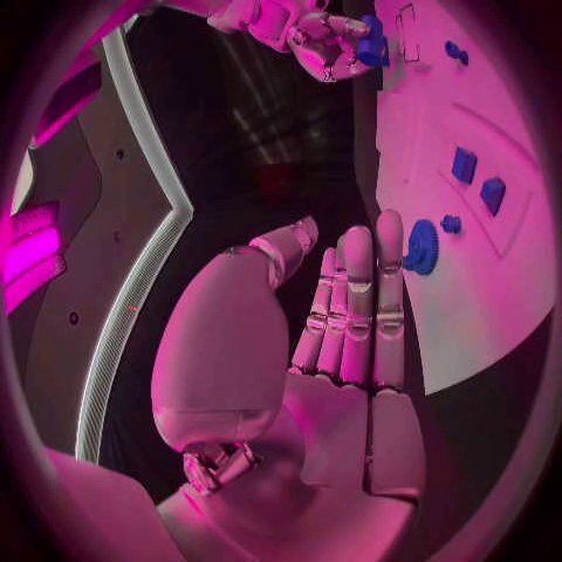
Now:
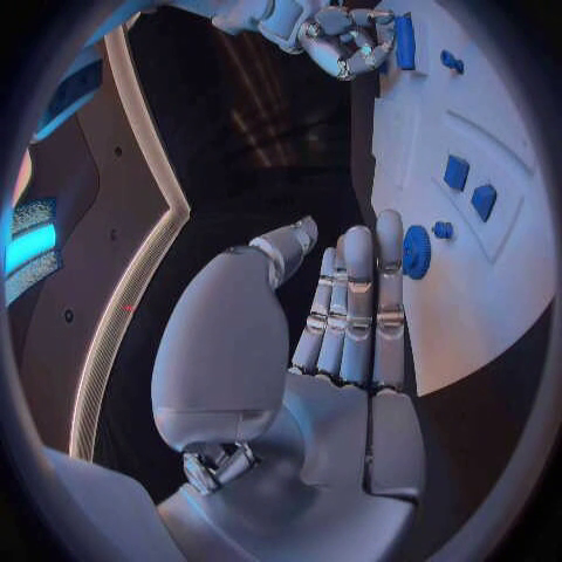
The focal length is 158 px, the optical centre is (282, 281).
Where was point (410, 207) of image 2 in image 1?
[417, 201]
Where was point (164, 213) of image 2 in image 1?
[167, 214]
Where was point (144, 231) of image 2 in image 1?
[148, 232]
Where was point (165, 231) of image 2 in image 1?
[168, 231]
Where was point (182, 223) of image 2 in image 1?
[185, 223]
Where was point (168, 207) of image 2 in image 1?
[170, 208]
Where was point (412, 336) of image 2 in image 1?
[419, 333]
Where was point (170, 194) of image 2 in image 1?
[172, 195]
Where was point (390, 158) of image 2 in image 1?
[395, 152]
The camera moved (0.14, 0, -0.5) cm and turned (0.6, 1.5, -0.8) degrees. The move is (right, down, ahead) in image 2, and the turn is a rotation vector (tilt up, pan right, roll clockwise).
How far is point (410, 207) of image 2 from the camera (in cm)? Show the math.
Match in image 1: (417, 201)
Lens distortion: too large to triangulate
Estimated depth: about 18.4 cm
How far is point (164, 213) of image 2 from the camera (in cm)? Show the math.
Match in image 1: (167, 214)
Lens distortion: too large to triangulate
Estimated depth: about 153.3 cm
